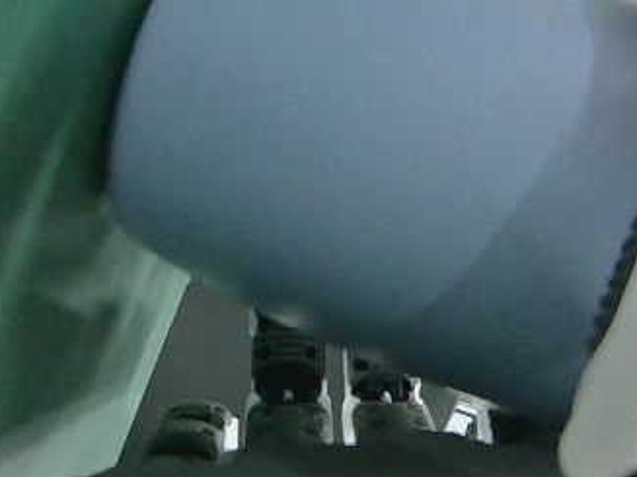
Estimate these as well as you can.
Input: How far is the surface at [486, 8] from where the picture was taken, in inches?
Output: The surface at [486, 8] sits about 4.5 in away.
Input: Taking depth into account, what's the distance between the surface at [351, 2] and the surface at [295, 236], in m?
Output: Around 0.032 m, point to point.
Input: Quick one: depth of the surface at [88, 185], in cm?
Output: Looks like 15.0 cm.
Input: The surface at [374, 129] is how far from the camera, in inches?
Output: Maybe 4.5 in.
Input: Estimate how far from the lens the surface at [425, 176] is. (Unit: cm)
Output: Close to 11.2 cm.
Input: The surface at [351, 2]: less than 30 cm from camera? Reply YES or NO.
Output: YES
